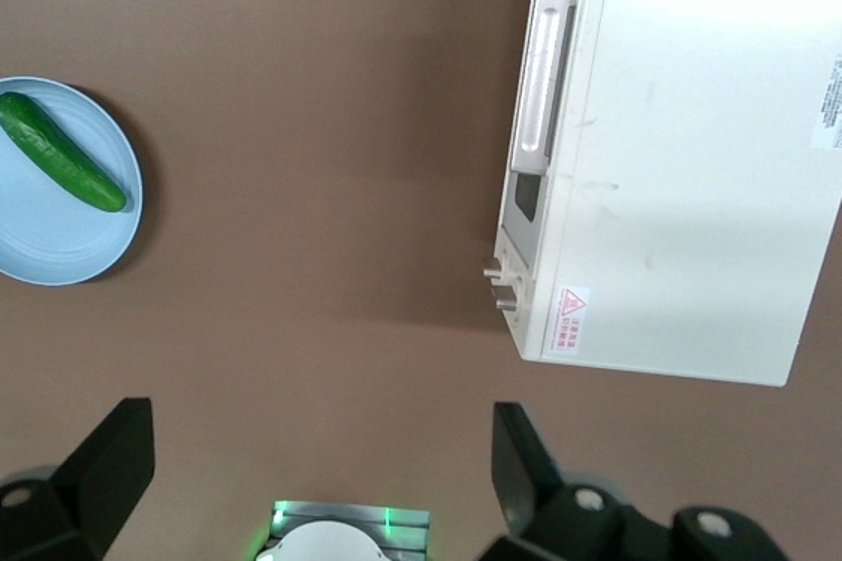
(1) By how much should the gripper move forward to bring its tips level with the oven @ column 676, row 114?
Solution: 24.7 centimetres
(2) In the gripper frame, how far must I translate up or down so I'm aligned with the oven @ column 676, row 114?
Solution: up: 8.3 centimetres
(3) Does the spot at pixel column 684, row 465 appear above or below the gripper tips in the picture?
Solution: below
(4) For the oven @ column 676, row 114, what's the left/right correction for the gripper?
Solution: right: 21.6 centimetres
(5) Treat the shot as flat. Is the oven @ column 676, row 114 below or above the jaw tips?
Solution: above
